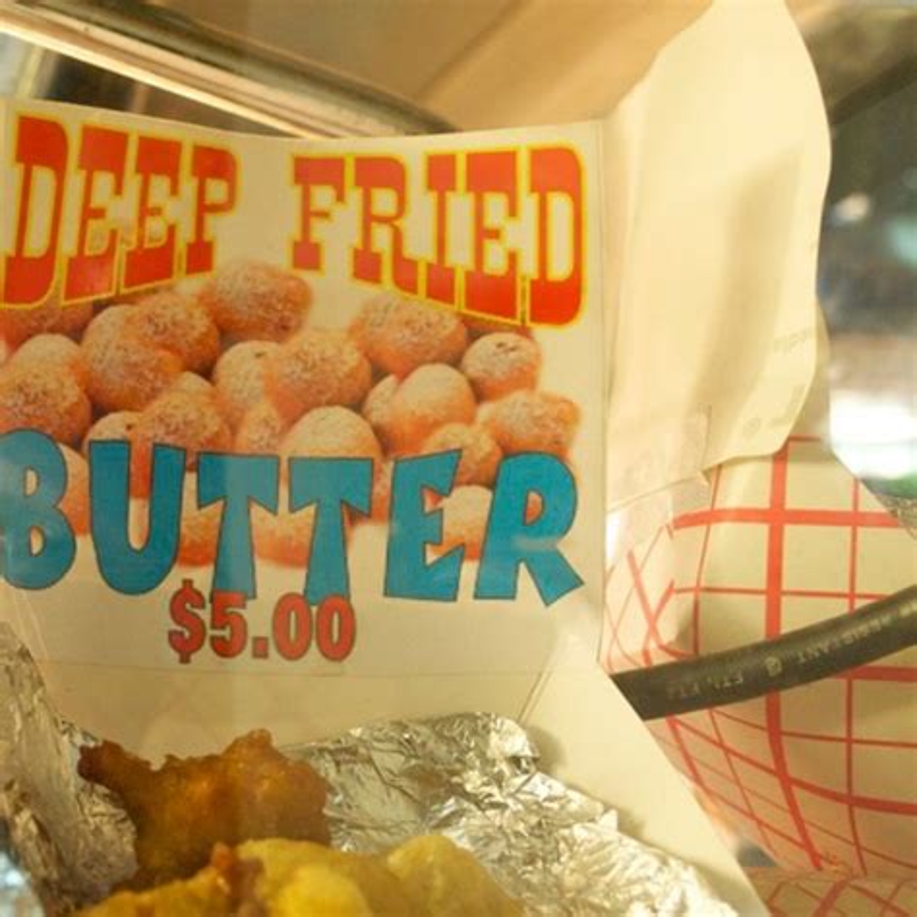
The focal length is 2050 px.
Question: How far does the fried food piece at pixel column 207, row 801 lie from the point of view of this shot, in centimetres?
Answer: About 50.6 cm.

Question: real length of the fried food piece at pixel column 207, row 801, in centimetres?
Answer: About 6.0 cm.

